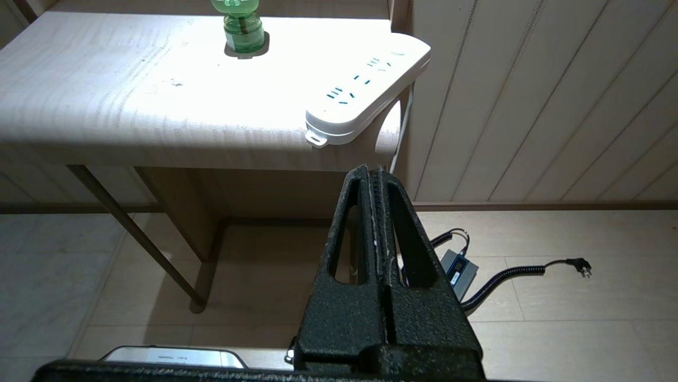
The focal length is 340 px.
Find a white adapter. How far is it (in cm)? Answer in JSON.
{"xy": [345, 107], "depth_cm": 29.5}
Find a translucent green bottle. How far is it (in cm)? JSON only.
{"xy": [243, 27], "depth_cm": 38.6}
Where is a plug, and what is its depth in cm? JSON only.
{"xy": [580, 263], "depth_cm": 105.5}
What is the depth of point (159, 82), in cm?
37.1
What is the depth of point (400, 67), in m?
0.335
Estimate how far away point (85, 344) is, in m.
0.894
